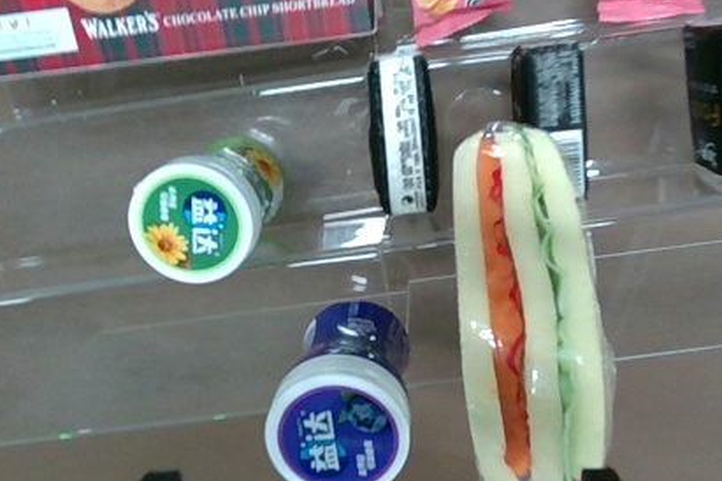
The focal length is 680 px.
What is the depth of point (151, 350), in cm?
45.0
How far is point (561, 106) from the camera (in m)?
0.31
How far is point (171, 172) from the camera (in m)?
0.29
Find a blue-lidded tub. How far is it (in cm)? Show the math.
Position in the image: (338, 420)
Opposite edges: (273, 401), (408, 401)
Size in the image = 408 - 273 = 135 px
Actual size: about 5.0 cm
Distance from the camera = focal length * actual size / size in the image = 680 * 5.0 / 135 = 25.2 cm
